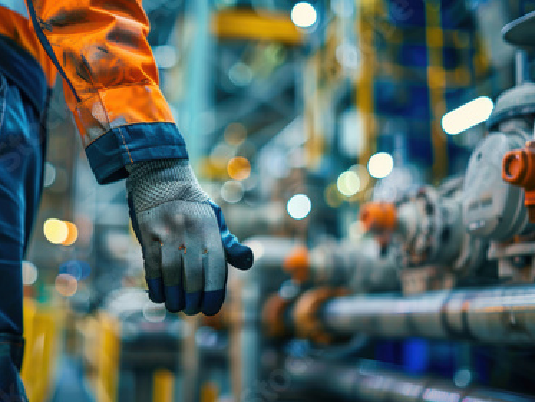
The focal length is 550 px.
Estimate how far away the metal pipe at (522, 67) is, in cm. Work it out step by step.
Edges: (520, 49), (522, 84)
True size ≈ 7.8 cm
Size in pixels = √((522 − 520)² + (84 − 49)²) = 35 px
Depth = focal length × true size ÷ size in pixels = 550 × 7.8 ÷ 35 = 122.6 cm
